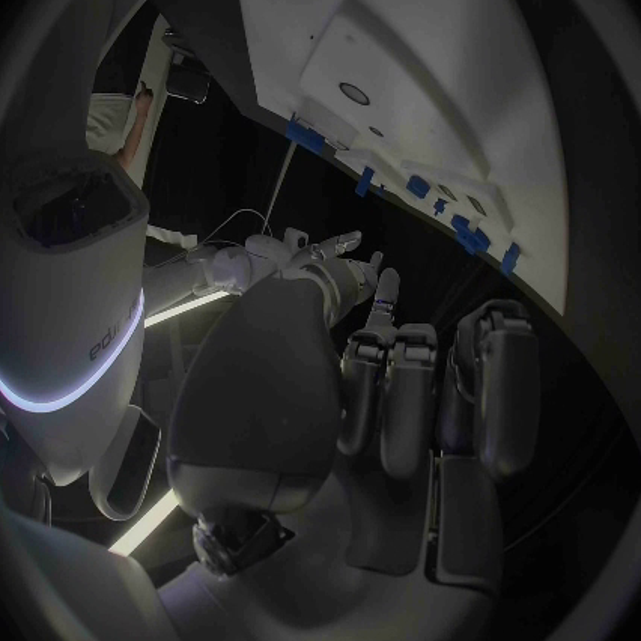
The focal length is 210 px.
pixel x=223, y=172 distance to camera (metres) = 1.053
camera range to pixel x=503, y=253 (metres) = 0.201
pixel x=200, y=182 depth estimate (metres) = 1.088
